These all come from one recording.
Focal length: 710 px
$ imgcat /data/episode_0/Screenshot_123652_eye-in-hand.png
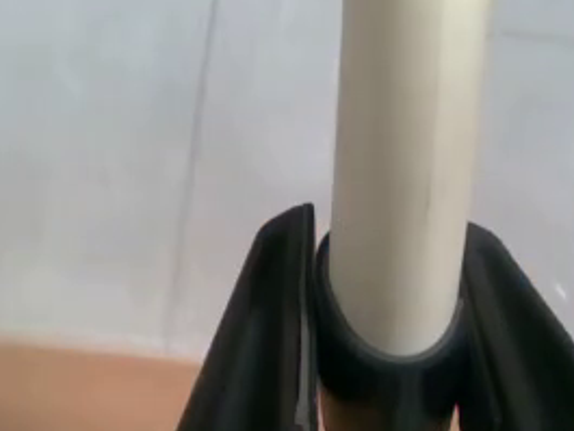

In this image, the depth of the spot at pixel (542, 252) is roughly 72.7cm.
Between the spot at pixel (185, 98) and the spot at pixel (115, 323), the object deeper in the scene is the spot at pixel (115, 323).
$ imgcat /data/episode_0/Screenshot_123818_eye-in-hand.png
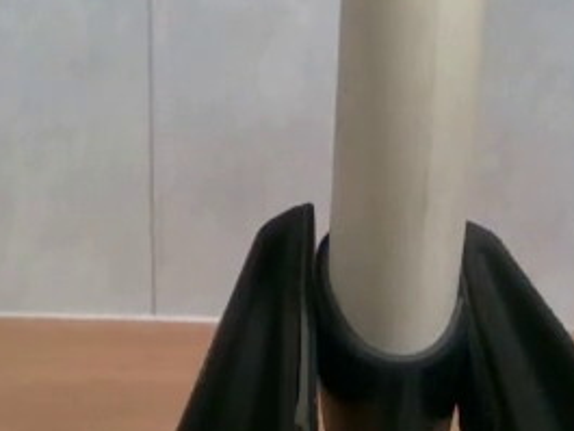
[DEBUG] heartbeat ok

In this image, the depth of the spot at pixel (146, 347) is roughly 68.3cm.
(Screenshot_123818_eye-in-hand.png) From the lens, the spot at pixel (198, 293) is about 74.6cm away.
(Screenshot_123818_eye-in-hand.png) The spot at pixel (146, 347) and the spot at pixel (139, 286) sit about 8.0cm from each other.
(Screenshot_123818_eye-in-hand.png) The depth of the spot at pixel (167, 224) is 70.3cm.
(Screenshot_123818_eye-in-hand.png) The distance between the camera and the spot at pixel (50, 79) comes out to 63.1cm.
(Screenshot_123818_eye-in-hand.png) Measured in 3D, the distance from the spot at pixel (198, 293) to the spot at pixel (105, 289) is 9.6cm.
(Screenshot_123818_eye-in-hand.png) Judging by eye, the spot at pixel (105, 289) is 74.2cm from the camera.
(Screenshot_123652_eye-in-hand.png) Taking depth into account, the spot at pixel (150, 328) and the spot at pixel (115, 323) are 3.9cm apart.
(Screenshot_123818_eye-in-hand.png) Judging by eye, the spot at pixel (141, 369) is 65.3cm from the camera.
